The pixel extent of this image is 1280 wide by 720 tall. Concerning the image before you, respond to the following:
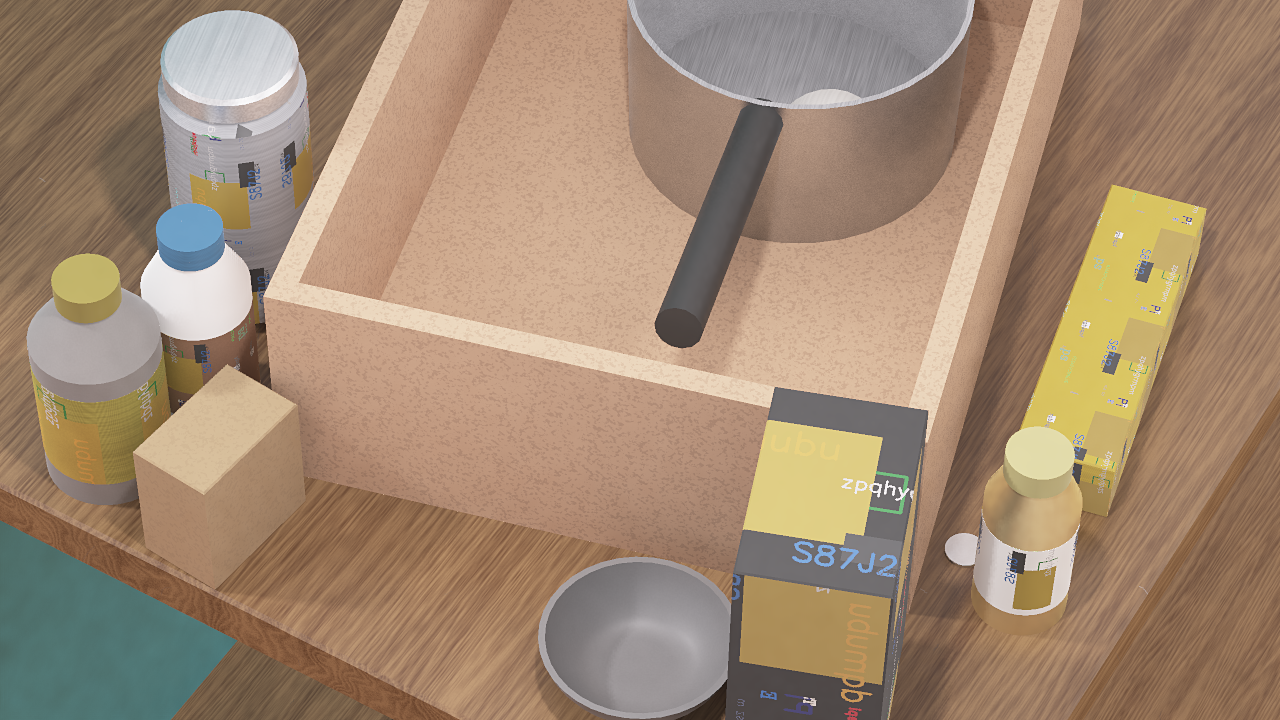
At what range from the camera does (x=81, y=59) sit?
1900 millimetres

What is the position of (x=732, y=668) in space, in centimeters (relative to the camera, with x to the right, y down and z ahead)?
(3.8, 12.7, 152.7)

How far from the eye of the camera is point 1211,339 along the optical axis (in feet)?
5.85

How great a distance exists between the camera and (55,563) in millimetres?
2360

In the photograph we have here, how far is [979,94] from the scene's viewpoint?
6.195 ft

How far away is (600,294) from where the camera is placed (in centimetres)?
179.3

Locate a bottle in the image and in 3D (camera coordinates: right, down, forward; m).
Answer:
(199,301), at (-0.198, -0.026, 1.667)

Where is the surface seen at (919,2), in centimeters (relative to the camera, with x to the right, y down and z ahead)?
(14.2, -18.1, 187.4)

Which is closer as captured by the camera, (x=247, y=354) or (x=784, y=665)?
(x=784, y=665)

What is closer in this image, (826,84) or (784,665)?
(784,665)

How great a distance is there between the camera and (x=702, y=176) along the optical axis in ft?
5.91

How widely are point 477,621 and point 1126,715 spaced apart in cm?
106.1

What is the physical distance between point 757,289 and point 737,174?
10.9cm

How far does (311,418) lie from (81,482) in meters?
0.11

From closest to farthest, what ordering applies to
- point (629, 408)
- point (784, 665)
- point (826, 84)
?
point (784, 665) < point (629, 408) < point (826, 84)

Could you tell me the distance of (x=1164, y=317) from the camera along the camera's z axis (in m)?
1.75

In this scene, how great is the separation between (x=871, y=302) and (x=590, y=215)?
14.8cm

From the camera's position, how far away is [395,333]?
1.62 m
